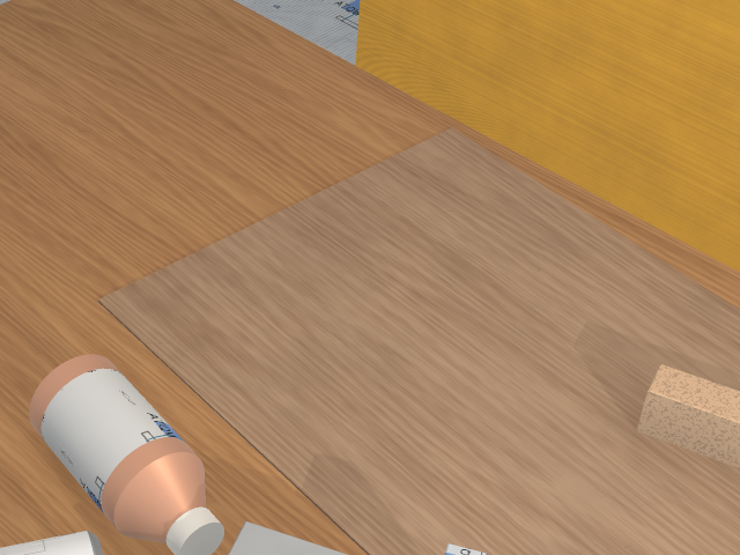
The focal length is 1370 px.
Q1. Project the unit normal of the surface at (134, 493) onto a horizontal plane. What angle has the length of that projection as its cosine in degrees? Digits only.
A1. 37

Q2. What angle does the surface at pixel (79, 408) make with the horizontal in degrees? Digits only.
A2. 28

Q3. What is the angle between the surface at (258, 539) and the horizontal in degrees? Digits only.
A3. 0

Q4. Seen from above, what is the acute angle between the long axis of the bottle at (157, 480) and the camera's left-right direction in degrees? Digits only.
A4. 50

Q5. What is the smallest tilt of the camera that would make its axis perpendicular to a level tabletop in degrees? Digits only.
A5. 50

